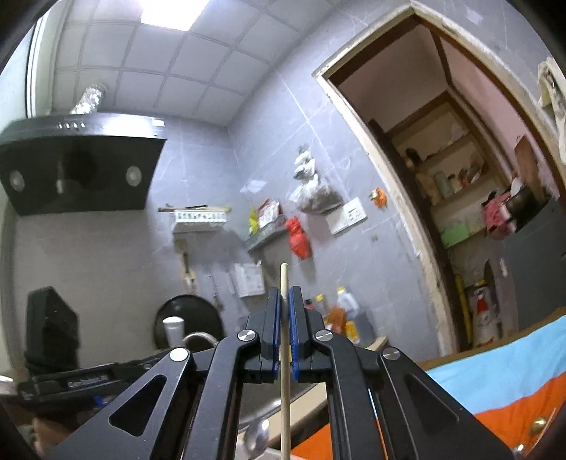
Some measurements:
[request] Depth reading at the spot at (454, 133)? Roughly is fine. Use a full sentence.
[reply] The depth of the spot at (454, 133) is 132 cm.
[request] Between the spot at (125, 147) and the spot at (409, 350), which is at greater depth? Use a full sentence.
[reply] Comparing how far the spot at (125, 147) and the spot at (409, 350) are from the camera, the farther is the spot at (409, 350).
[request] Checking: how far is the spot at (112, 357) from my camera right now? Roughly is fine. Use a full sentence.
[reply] The depth of the spot at (112, 357) is 53 cm.
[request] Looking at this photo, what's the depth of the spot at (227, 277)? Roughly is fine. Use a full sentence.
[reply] The camera sees the spot at (227, 277) at a depth of 102 cm.
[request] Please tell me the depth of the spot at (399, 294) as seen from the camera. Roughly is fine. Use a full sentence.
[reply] Relative to the camera, the spot at (399, 294) sits at a depth of 69 cm.
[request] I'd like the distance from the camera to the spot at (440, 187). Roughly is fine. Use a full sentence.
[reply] The distance from the camera to the spot at (440, 187) is 151 cm.
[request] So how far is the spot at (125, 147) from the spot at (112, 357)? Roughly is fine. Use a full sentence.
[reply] A string stretched from the spot at (125, 147) to the spot at (112, 357) would measure 74 cm.
